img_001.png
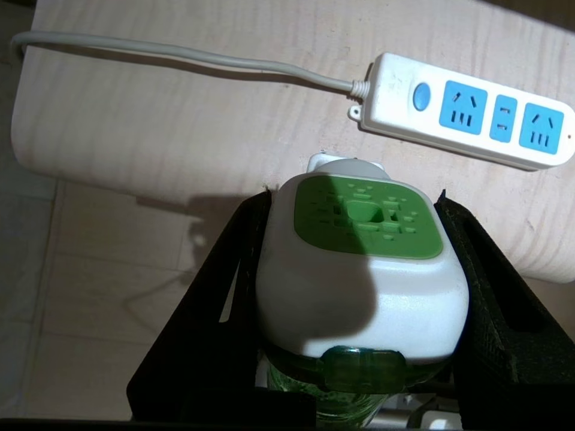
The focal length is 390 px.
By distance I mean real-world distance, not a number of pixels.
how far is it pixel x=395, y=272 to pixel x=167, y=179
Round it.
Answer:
25 cm.
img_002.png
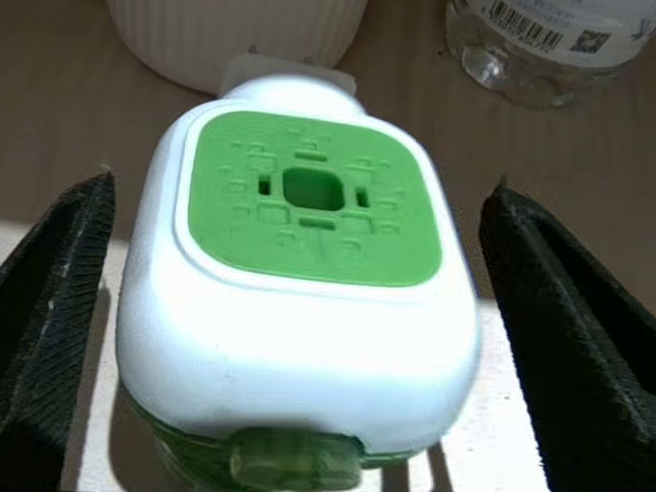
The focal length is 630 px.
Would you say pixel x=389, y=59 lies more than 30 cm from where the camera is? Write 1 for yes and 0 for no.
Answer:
0
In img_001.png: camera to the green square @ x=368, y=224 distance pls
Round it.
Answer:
8 cm.
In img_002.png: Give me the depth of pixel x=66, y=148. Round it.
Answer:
18 cm.
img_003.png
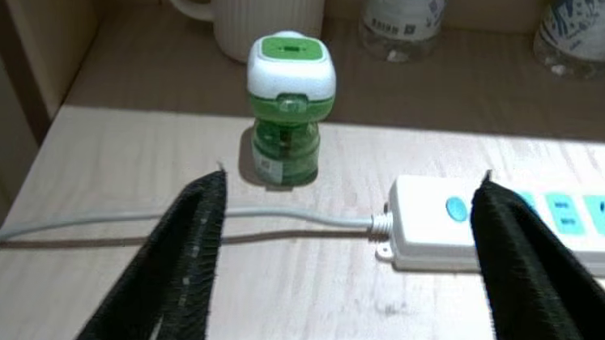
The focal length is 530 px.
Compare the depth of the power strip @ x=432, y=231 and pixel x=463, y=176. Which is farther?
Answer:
Pixel x=463, y=176.
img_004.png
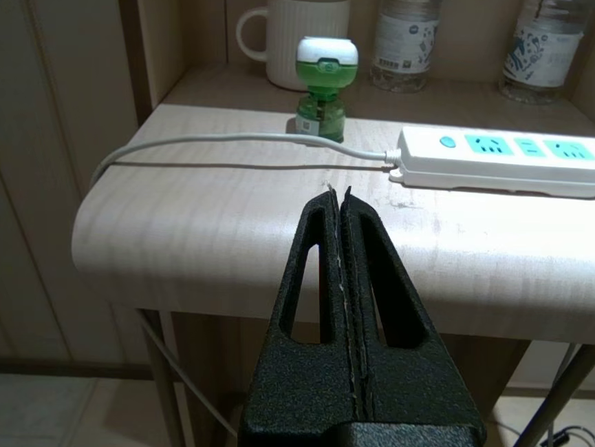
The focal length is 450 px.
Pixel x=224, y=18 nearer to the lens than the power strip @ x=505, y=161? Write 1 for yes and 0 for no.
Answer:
0
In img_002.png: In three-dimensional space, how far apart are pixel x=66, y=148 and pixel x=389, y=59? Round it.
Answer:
12 cm.
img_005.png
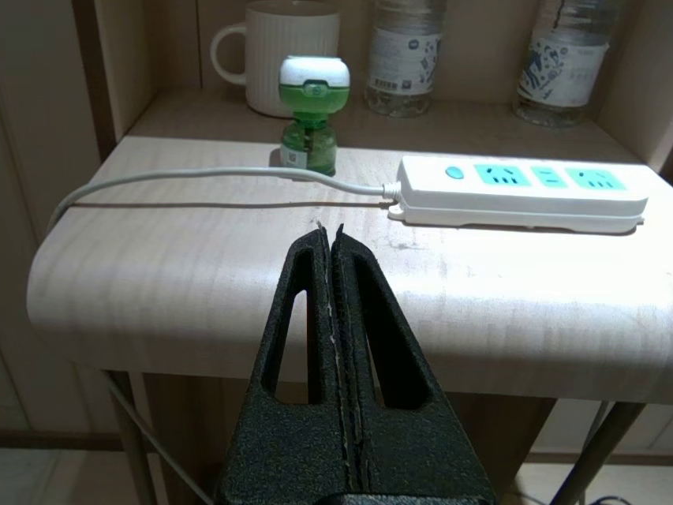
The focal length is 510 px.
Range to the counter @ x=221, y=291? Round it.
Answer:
27 cm.
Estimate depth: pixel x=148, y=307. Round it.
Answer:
27 cm.
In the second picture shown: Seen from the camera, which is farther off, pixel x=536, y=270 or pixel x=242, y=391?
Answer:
Pixel x=536, y=270.
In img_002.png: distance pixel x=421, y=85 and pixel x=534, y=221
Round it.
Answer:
14 cm.
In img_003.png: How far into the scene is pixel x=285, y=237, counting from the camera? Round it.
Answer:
32 cm.
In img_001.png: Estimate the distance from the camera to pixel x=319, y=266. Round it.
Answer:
7 cm.
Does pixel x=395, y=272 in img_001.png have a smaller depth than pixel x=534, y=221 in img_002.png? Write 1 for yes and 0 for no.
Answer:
1
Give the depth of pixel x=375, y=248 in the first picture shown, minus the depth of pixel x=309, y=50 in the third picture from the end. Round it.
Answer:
-23 cm.
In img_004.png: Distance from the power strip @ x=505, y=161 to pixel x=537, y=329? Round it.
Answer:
12 cm.
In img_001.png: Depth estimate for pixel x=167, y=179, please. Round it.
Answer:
30 cm.
